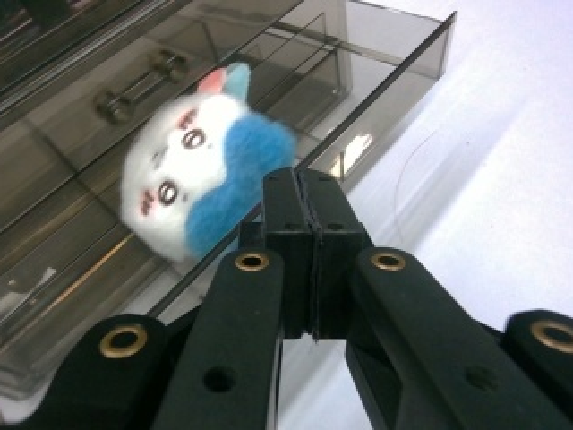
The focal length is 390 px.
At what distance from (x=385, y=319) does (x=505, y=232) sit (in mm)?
128

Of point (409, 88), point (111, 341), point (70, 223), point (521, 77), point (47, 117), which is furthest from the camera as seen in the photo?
point (521, 77)

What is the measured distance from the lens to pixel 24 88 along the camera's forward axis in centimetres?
11.3

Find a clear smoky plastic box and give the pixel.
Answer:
(391, 54)

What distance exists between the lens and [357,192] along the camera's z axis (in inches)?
7.60

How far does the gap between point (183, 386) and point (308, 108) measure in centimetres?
18.3

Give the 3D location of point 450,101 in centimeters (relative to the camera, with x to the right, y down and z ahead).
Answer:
(9.1, -6.4, 22.0)

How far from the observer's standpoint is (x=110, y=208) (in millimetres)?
149

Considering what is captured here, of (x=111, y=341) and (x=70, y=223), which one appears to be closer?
(x=111, y=341)

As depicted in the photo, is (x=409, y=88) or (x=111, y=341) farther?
(x=409, y=88)

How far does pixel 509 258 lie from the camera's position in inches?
6.26

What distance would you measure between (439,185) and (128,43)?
0.146 meters

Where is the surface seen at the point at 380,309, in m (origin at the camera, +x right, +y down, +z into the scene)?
(0.016, 0.016, 0.065)

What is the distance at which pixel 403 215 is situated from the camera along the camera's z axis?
0.180m

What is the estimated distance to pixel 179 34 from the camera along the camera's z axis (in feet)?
0.453

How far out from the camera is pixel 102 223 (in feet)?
0.490

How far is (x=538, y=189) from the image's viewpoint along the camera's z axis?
0.176 meters

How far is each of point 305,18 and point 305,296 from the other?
14.5cm
